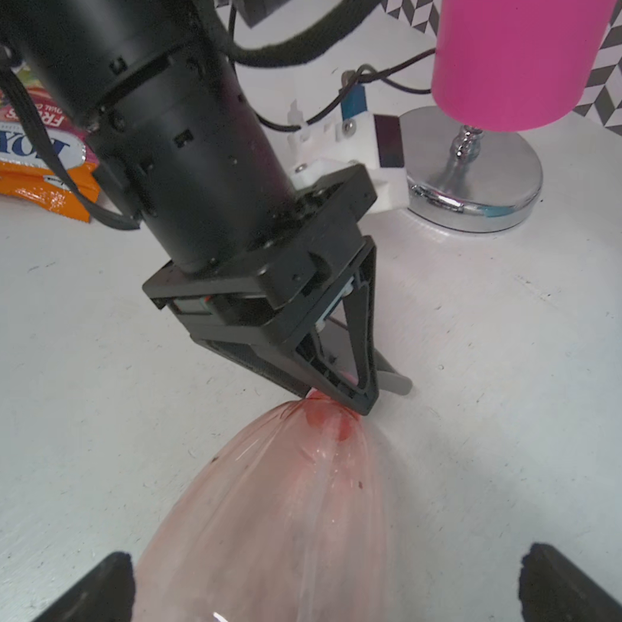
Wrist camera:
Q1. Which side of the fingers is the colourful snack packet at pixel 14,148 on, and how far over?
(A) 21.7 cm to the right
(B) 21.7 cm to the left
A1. B

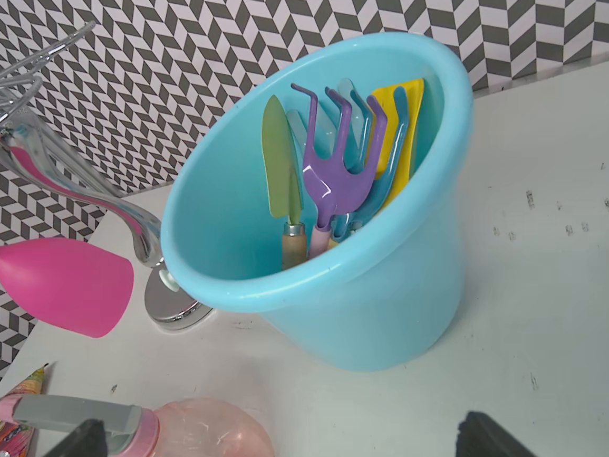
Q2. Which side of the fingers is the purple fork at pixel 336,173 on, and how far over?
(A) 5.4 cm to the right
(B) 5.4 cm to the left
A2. A

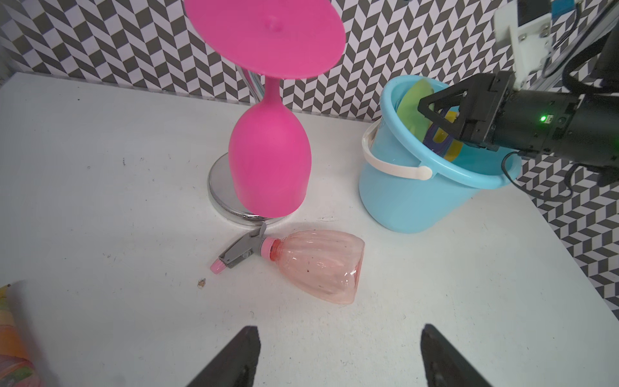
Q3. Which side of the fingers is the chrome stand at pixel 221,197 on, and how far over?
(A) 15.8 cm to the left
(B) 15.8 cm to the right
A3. A

